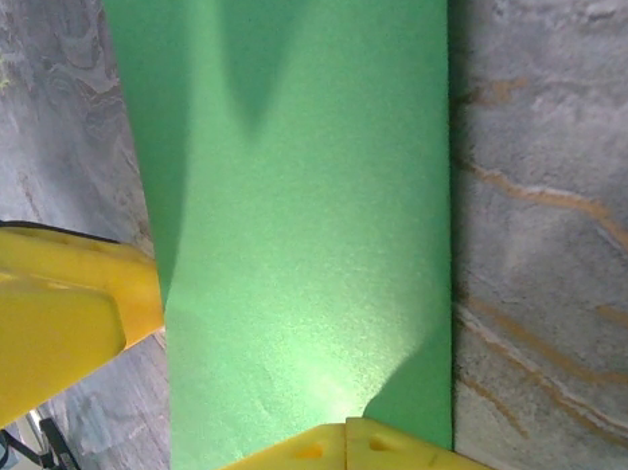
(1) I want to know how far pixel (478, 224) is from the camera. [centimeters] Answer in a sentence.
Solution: The z-distance from the camera to pixel (478, 224) is 6.5 centimeters.
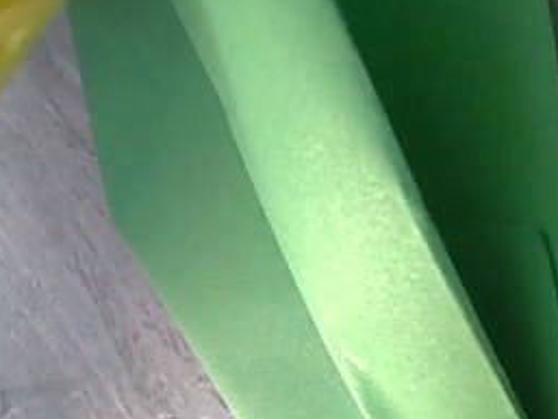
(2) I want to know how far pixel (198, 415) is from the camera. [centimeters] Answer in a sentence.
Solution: The z-distance from the camera to pixel (198, 415) is 14.1 centimeters.
